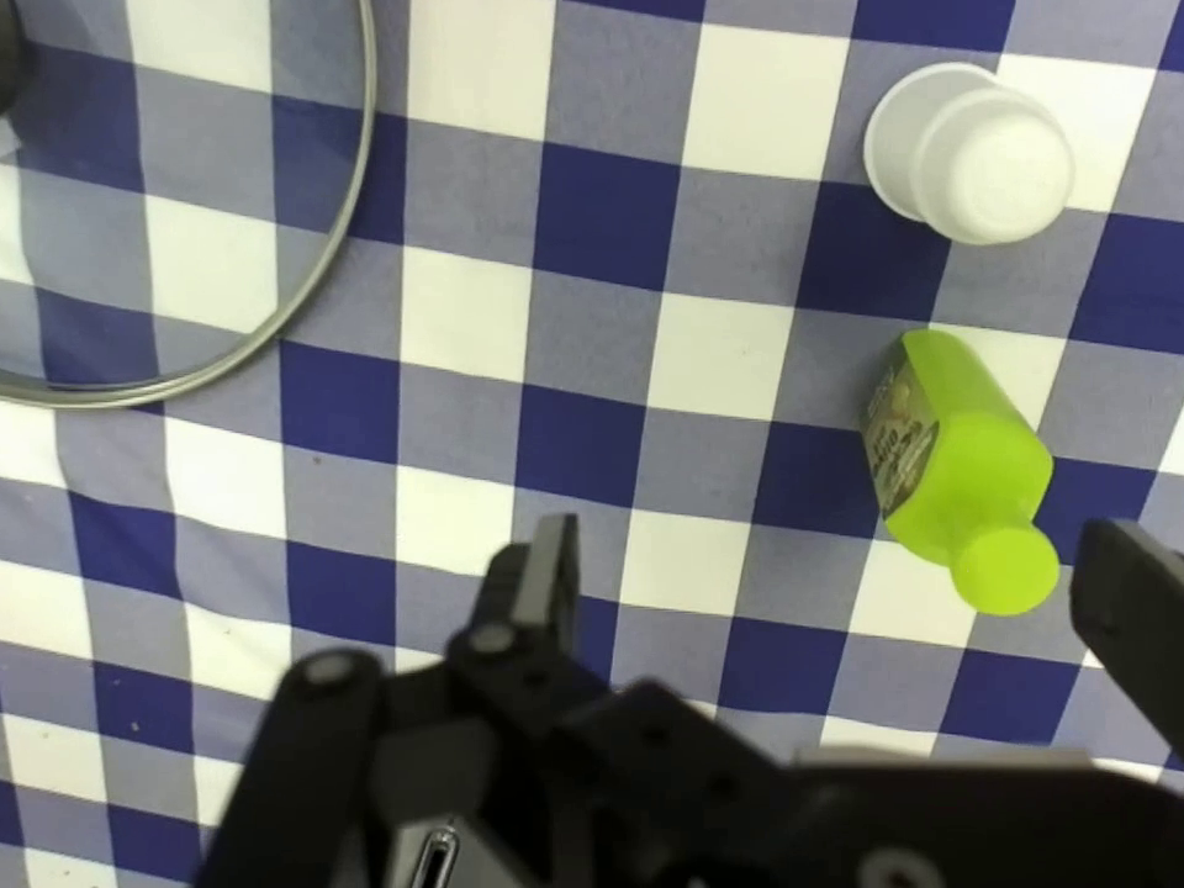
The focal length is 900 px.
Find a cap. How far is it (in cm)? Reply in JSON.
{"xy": [1007, 569], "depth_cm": 19.8}
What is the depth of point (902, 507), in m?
0.231
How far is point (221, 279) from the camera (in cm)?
31.4
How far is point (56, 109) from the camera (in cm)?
29.6
